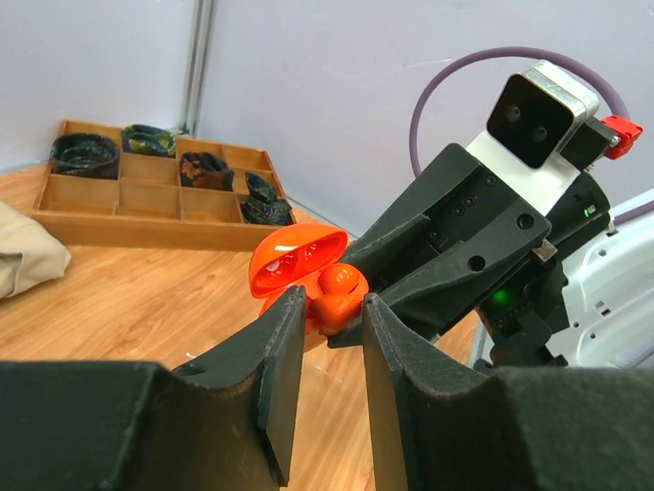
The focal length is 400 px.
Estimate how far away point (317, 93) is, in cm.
75.4
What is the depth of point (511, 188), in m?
0.211
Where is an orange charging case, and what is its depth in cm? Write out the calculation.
Position in the image: (300, 253)
Edges: (284, 227), (328, 335)
Apparent size = sqrt((328 - 284)^2 + (335 - 227)^2) = 117 px
Physical size: about 4.6 cm
Distance from the camera = focal length * physical size / apparent size = 400 * 4.6 / 117 = 15.7 cm
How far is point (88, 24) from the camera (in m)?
0.599
